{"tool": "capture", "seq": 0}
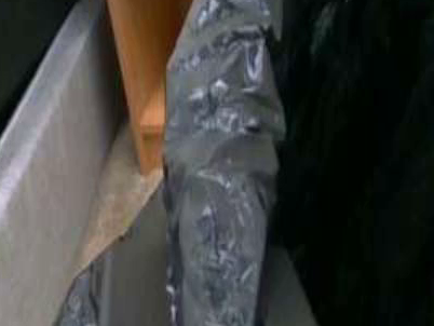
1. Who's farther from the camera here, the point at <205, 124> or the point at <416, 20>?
The point at <416, 20>
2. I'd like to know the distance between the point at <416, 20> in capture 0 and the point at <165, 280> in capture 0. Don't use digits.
Eleven centimetres
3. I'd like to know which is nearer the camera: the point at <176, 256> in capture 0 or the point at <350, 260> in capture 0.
The point at <176, 256> in capture 0
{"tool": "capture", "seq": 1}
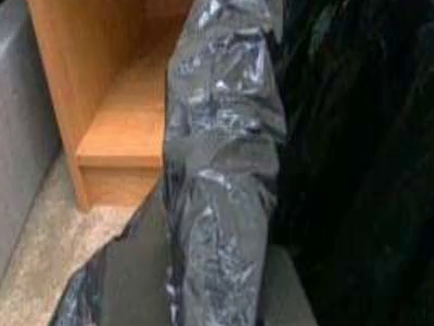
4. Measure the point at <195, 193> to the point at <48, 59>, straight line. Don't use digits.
Fifty-two centimetres
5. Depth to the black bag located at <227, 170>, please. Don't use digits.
Ten centimetres
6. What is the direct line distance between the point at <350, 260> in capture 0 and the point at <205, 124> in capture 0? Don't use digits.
Eleven centimetres
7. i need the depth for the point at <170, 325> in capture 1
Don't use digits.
Ten centimetres
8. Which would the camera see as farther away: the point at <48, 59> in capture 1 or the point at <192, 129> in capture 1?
The point at <48, 59> in capture 1
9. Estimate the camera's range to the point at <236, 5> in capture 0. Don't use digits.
Thirteen centimetres
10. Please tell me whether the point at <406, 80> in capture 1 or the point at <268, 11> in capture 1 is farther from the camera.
The point at <406, 80> in capture 1
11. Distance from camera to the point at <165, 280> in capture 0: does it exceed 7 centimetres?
Yes
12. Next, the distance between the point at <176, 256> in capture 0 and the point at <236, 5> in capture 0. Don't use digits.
Five centimetres
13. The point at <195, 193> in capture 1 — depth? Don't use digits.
Ten centimetres
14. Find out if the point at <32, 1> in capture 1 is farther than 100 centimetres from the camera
No
